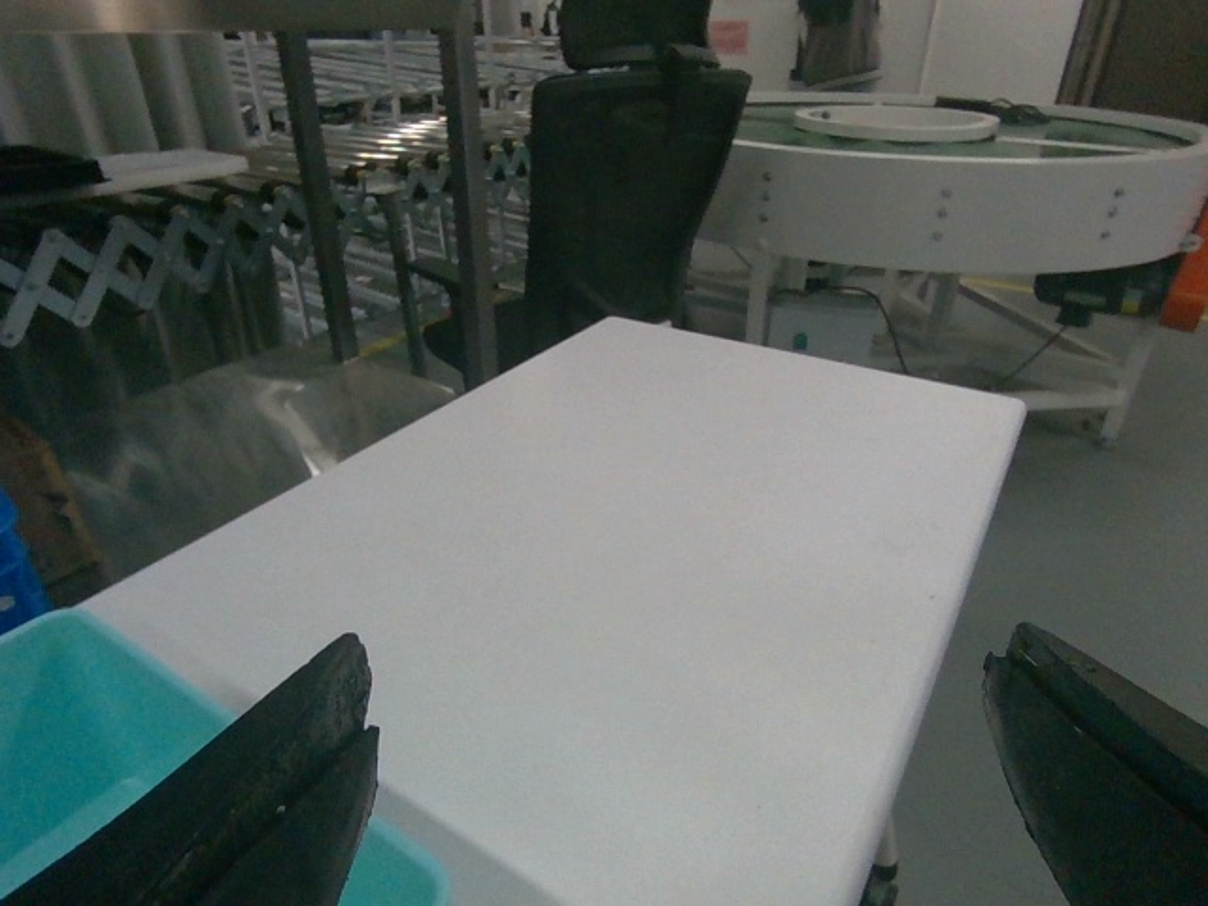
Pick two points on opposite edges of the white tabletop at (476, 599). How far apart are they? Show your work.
Actual span: about 50.4 cm
Opposite edges: (196, 543), (931, 691)
Span in pixels = sqrt((931 - 196)^2 + (691 - 543)^2) = 750 px
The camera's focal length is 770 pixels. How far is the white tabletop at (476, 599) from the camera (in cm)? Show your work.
Depth = focal length * actual span / span in pixels = 770 * 50.4 / 750 = 51.7 cm
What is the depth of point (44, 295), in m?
1.275
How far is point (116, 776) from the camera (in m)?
0.357
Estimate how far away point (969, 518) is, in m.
0.594
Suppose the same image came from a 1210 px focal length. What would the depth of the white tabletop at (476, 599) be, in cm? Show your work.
Depth = focal length * actual span / span in pixels = 1210 * 50.4 / 750 = 81.3 cm
